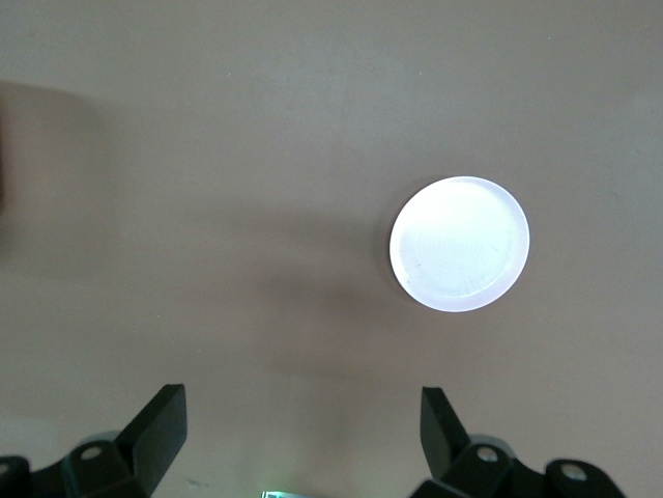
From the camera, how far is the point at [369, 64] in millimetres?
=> About 495 millimeters from the camera.
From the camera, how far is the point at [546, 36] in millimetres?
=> About 483 millimeters from the camera.
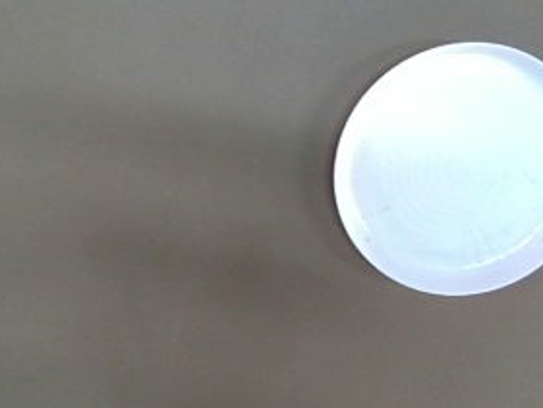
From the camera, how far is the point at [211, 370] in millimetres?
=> About 591 millimeters from the camera.
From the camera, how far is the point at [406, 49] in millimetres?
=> About 530 millimeters from the camera.
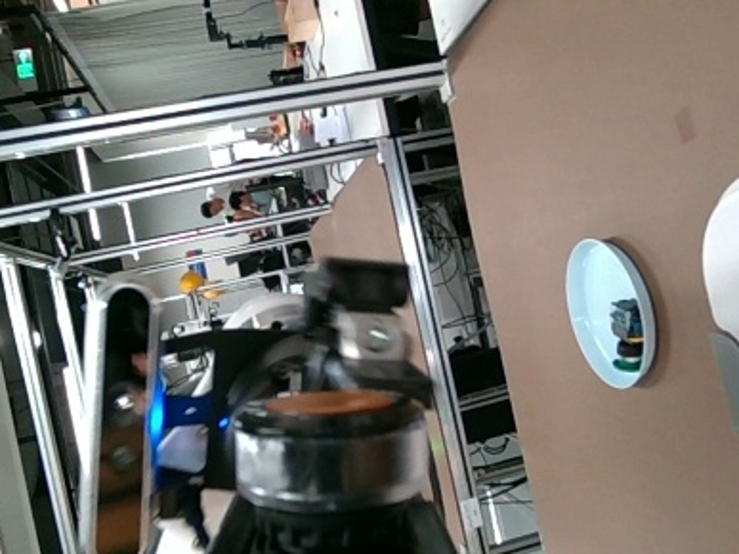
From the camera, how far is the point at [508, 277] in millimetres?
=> About 1285 millimeters from the camera.
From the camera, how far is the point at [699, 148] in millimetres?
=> About 694 millimeters from the camera.
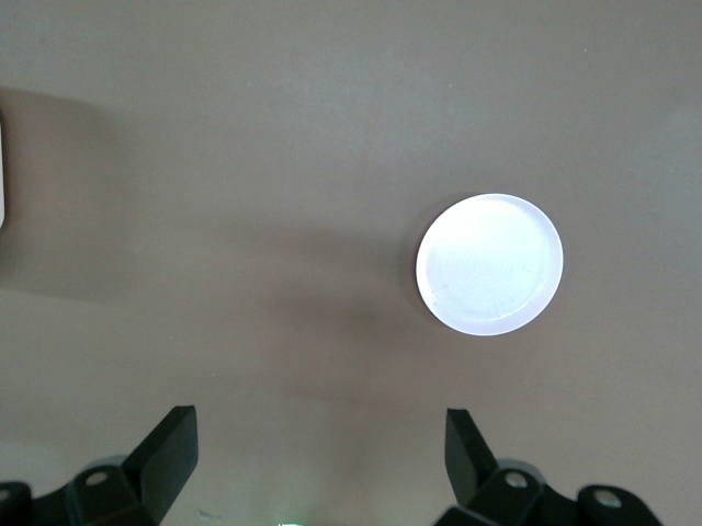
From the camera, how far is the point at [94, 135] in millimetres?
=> About 521 millimeters from the camera.
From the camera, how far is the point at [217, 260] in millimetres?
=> About 555 millimeters from the camera.
